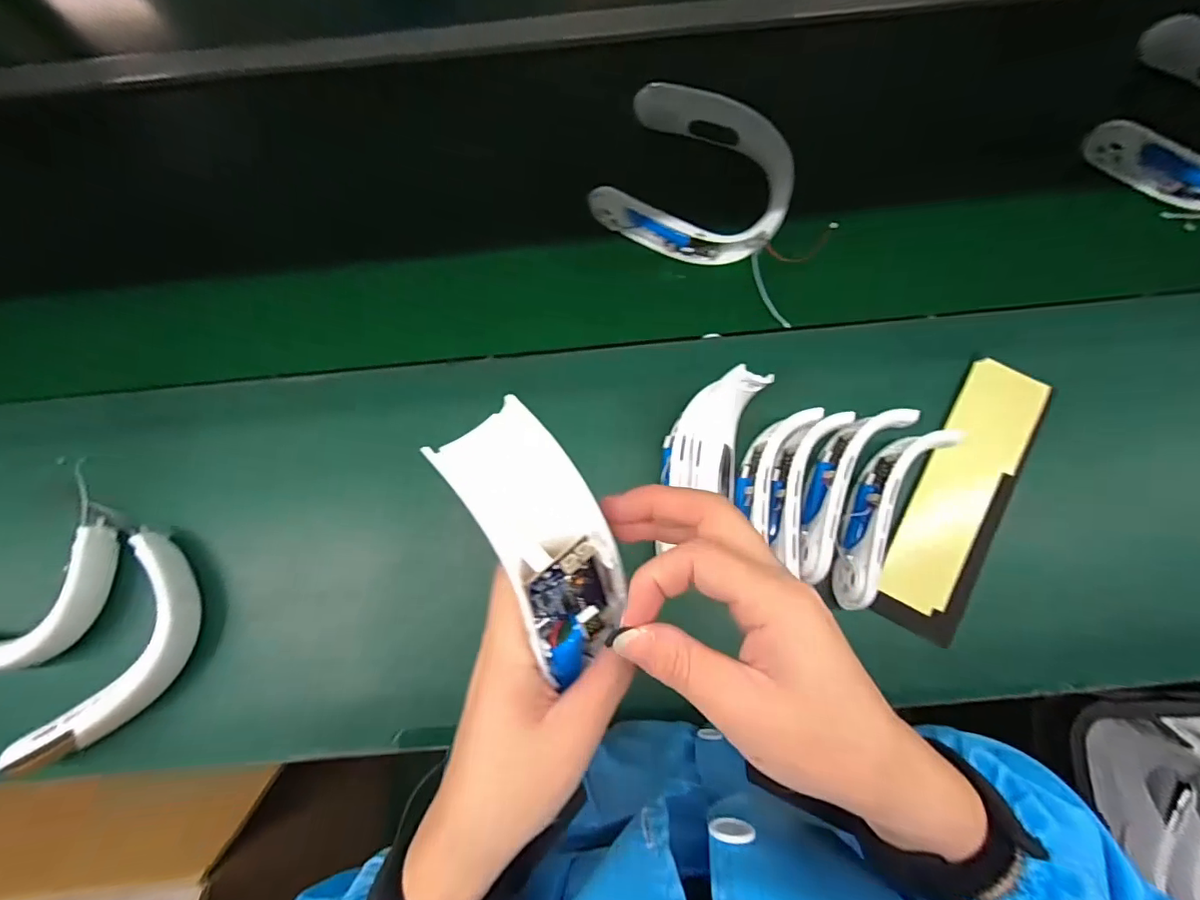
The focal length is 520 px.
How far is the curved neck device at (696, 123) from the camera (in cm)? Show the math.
Endpoints: (632, 104), (795, 179)
Physical size ~ 20.3 cm
Apparent size = sqrt((795 - 632)**2 + (179 - 104)**2) = 179 px
Distance = focal length * physical size / apparent size = 520 * 20.3 / 179 = 59.0 cm
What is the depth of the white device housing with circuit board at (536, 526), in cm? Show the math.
Endpoints: (479, 424), (603, 647)
Physical size ~ 10.2 cm
Apparent size = sqrt((603 - 479)**2 + (647 - 424)**2) = 255 px
Distance = focal length * physical size / apparent size = 520 * 10.2 / 255 = 20.8 cm
